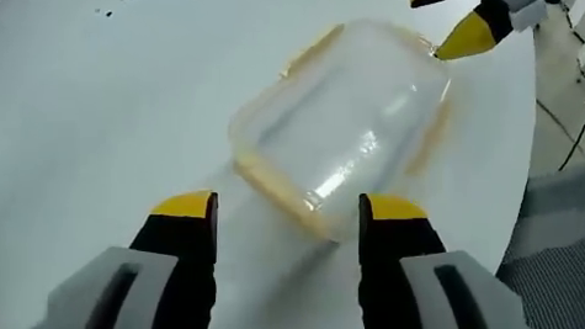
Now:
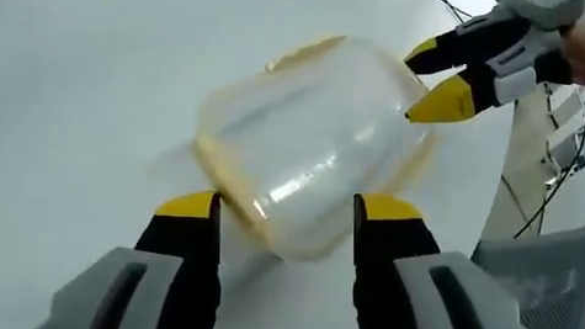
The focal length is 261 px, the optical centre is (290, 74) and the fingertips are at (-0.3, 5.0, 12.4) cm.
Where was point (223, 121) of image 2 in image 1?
[254, 135]
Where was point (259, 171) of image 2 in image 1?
[300, 171]
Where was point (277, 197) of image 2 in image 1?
[321, 188]
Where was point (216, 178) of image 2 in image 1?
[261, 188]
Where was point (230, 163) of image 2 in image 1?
[271, 171]
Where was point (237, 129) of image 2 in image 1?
[269, 139]
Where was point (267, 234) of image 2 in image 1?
[319, 224]
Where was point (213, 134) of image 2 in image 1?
[249, 150]
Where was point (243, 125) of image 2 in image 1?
[273, 133]
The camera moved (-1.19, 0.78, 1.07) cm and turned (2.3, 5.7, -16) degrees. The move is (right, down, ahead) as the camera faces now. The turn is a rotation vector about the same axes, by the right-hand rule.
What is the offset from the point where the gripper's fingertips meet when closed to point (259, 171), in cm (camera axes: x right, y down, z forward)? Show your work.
Match in image 1: (300, 171)
Lens distortion: small
Corrected for the turn = (300, 171) rotated by (-2.3, -5.7, 16) degrees = (245, 179)
Parallax in x = 245 − 259 = -14 px
Pixels from centre = 245 − 290 = -45 px
Depth = (focal length × move right − pixels from centre × move ahead) ÷ parallax = (261 × (-1.19) − (-45) × 1.07) ÷ (-14) = (-310.59 − (-48.15)) ÷ (-14) = -262.44 ÷ (-14) = 18.7 cm
Right of the camera ≈ -2.4 cm
Down from the camera ≈ 7.4 cm
From the fingertips = (right, down, depth) − fingertips = (-2.4, 7.4, 18.7) − (-0.3, 5.0, 12.4) = (-2.1, 2.4, 6.3) cm
Is that point where the fingertips would close? no
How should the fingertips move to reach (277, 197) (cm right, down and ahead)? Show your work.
Match in image 1: (321, 188)
Lens distortion: small
Corrected for the turn = (321, 188) rotated by (-2.3, -5.7, 16) degrees = (261, 201)
Parallax in x = 261 − 277 = -16 px
Pixels from centre = 261 − 290 = -29 px
Depth = (focal length × move right − pixels from centre × move ahead) ÷ parallax = (261 × (-1.19) − (-29) × 1.07) ÷ (-16) = (-310.59 − (-31.03)) ÷ (-16) = -279.56 ÷ (-16) = 17.5 cm
Right of the camera ≈ -0.9 cm
Down from the camera ≈ 9.0 cm
From the fingertips = (right, down, depth) − fingertips = (-0.9, 9.0, 17.5) − (-0.3, 5.0, 12.4) = (-0.6, 4.0, 5.1) cm
Is that point where the fingertips would close? no
